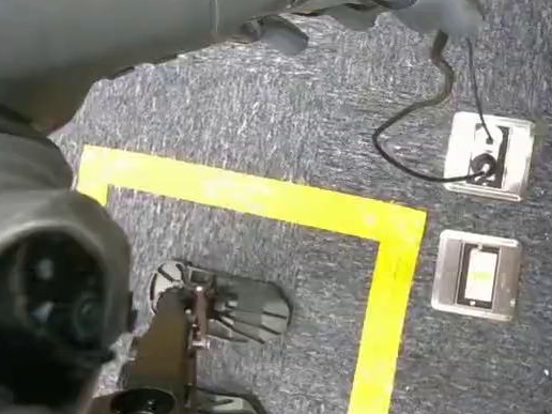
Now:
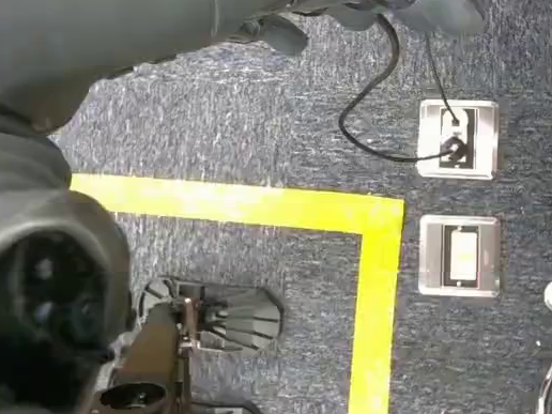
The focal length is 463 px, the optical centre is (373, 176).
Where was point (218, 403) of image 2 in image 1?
[220, 391]
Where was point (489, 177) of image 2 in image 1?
[517, 198]
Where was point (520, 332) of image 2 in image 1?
[529, 359]
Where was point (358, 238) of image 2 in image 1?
[376, 244]
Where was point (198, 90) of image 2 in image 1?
[228, 75]
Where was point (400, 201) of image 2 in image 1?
[422, 213]
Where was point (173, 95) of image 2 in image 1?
[202, 78]
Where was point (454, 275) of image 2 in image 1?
[468, 294]
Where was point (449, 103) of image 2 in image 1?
[485, 118]
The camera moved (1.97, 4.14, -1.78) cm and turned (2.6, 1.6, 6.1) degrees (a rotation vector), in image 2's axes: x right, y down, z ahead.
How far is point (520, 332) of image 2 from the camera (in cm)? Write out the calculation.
Match in image 1: (529, 359)
Lens distortion: small
Without the rotation = (529, 359) rotated by (-2.6, -1.6, -6.1) degrees = (537, 365)
Disparity in y = 365 − 332 = 33 px
Pixels from centre = 365 − 176 = 189 px
Depth = (focal length × move down − pixels from centre × move ahead) ÷ disparity = (463 × 4.14 − 189 × (-1.78)) ÷ 33 = (1916.82 − (-336.42)) ÷ 33 = 2253.24 ÷ 33 = 68.3 cm
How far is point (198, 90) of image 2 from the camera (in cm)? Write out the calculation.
Match in image 1: (228, 75)
Lens distortion: small
Without the rotation = (228, 75) rotated by (-2.6, -1.6, -6.1) degrees = (206, 113)
Disparity in y = 113 − 90 = 23 px
Pixels from centre = 113 − 176 = -63 px
Depth = (focal length × move down − pixels from centre × move ahead) ÷ disparity = (463 × 4.14 − (-63) × (-1.78)) ÷ 23 = (1916.82 − 112.14) ÷ 23 = 1804.68 ÷ 23 = 78.5 cm
